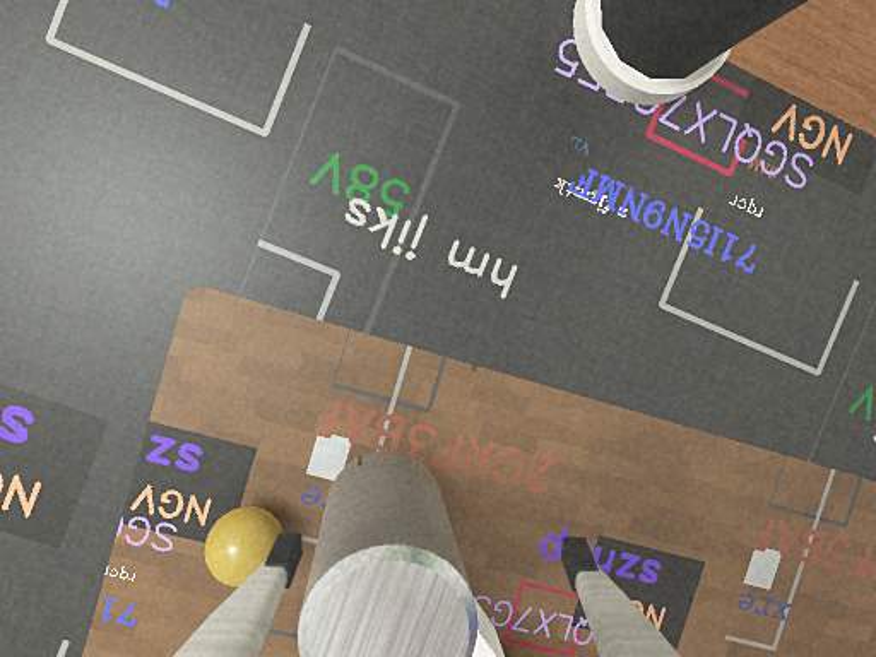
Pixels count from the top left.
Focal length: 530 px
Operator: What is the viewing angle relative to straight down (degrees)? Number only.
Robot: 8
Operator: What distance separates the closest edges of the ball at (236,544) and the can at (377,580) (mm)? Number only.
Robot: 22
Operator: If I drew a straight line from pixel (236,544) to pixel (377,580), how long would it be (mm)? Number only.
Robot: 112
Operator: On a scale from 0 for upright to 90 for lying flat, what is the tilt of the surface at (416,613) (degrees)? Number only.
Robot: 90
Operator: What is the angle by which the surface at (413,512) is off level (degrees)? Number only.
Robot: 90
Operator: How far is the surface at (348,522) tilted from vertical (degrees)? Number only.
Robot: 0
